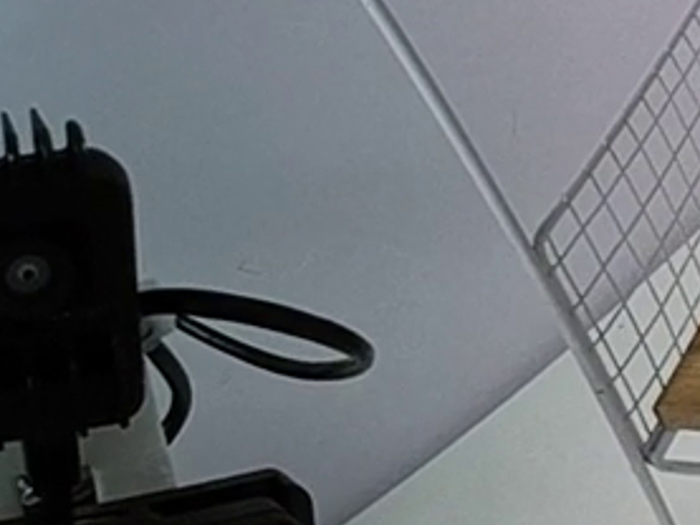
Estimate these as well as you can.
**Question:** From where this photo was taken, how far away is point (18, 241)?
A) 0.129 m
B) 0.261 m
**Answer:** A) 0.129 m

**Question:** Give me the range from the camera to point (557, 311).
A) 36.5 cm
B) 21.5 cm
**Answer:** B) 21.5 cm

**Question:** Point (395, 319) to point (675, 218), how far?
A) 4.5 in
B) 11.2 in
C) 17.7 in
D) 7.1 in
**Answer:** B) 11.2 in

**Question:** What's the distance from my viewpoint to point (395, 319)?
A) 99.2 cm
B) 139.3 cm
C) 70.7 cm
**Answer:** C) 70.7 cm

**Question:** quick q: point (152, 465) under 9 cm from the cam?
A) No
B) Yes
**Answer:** A) No

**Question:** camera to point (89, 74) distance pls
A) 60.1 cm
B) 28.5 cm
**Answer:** A) 60.1 cm

